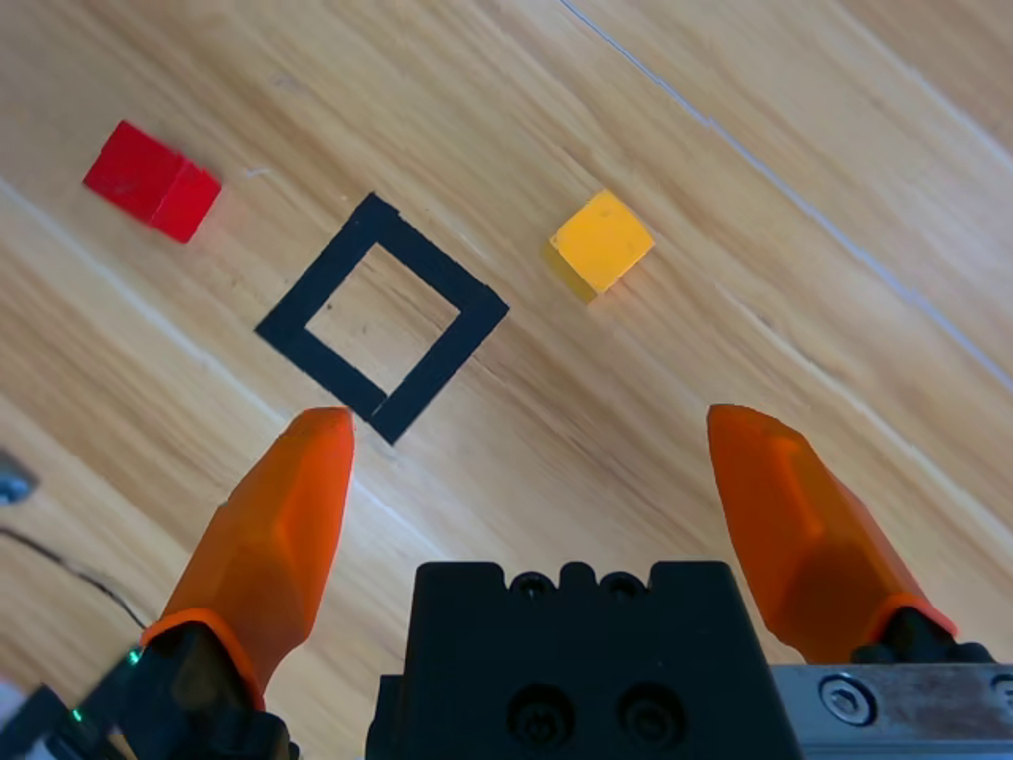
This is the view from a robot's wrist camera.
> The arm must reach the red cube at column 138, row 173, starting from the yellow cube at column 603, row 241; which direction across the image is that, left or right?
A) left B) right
A
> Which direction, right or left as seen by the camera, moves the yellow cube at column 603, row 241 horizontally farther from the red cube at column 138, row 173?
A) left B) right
B
